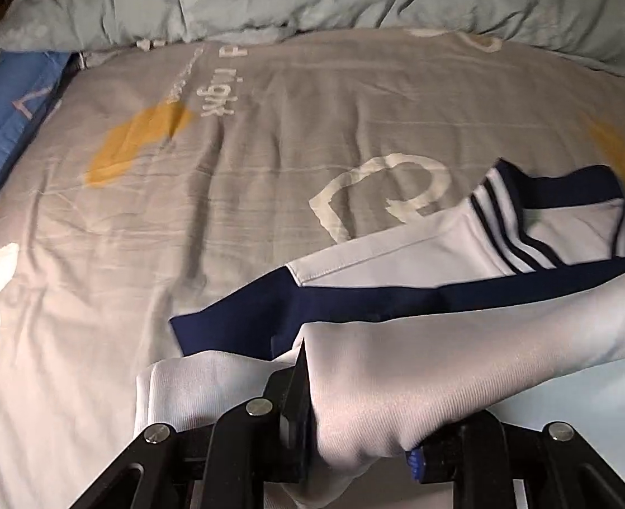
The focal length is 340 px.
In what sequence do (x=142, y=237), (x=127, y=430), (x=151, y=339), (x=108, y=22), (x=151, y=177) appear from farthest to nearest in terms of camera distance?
1. (x=108, y=22)
2. (x=151, y=177)
3. (x=142, y=237)
4. (x=151, y=339)
5. (x=127, y=430)

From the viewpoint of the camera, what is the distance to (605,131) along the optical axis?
293 mm

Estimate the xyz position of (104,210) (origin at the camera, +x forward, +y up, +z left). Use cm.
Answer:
(28.1, 4.0, 19.9)

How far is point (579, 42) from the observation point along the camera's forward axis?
1.135ft

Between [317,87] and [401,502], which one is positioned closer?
[401,502]

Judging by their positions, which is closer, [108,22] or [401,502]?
[401,502]

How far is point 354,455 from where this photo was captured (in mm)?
76

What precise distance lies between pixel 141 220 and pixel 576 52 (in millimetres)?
644

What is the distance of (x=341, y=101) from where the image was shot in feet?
1.135

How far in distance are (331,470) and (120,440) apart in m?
0.171

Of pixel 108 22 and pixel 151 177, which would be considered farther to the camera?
pixel 108 22

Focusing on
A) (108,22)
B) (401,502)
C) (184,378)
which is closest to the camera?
(184,378)

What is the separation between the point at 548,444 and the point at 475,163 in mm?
265

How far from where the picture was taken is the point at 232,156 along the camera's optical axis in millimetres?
306

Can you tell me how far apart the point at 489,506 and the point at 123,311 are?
245mm

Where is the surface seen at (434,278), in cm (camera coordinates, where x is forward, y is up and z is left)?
(21.8, -1.6, -8.0)

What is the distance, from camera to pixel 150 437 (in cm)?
7.0

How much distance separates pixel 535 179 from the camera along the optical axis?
0.828 ft

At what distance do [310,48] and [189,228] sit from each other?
0.983 ft

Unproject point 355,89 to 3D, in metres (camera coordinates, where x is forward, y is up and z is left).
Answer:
(0.356, 0.187, -0.044)

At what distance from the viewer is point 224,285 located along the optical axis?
0.766 ft

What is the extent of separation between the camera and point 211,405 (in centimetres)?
10.6

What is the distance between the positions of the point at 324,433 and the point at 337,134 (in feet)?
0.920
